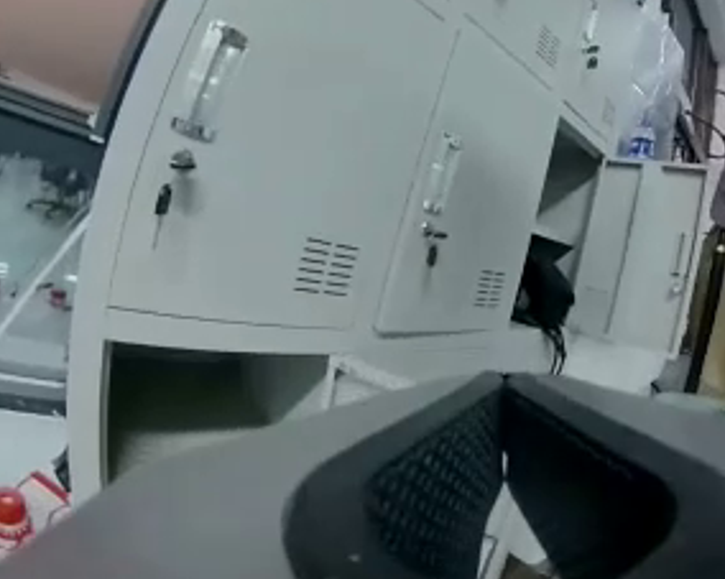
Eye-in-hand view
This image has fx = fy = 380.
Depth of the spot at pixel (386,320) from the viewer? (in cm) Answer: 50.7
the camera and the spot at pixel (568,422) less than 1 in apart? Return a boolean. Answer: false
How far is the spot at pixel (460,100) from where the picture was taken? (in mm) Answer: 465
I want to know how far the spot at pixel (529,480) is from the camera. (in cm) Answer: 10.1
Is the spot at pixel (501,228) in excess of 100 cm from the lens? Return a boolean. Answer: false
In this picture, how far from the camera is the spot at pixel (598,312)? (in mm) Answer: 752
